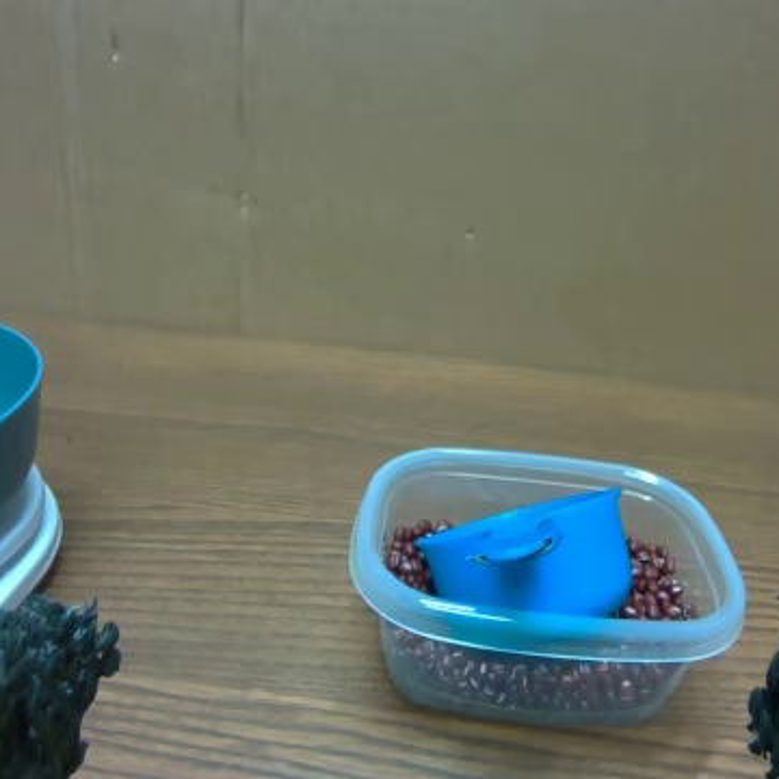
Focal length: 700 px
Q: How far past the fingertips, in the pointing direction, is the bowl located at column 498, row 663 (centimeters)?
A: Approximately 12.9 centimetres.
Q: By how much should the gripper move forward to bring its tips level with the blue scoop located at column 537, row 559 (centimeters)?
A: Approximately 13.9 centimetres.
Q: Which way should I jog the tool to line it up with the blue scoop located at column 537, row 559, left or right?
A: Right.
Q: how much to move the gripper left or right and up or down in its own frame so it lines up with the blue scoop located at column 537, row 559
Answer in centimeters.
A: Right 3.5 centimetres, down 9.6 centimetres.
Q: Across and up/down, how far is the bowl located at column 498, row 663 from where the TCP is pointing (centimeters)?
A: Right 2.1 centimetres, down 13.7 centimetres.
